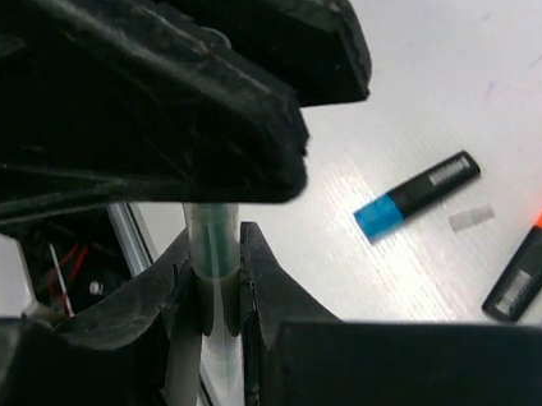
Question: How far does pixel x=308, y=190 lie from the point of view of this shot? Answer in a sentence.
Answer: The distance between the lens and pixel x=308, y=190 is 17.8 inches.

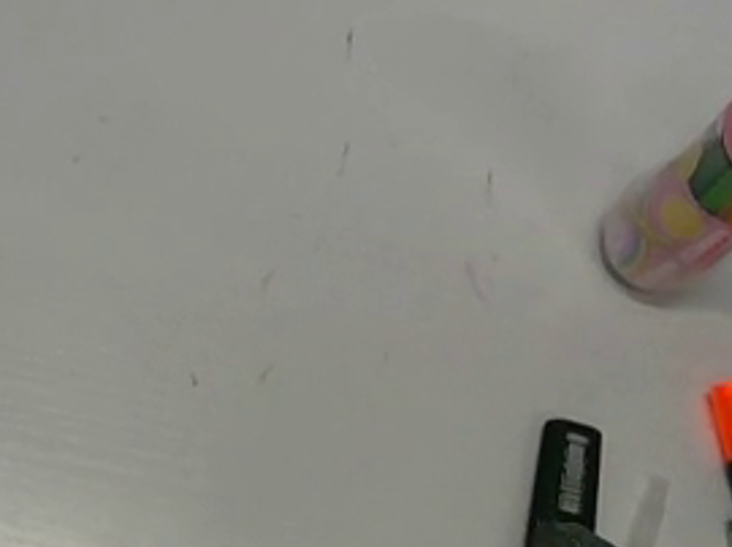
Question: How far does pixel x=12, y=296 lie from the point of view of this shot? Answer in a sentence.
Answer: The distance between the lens and pixel x=12, y=296 is 15.7 inches.

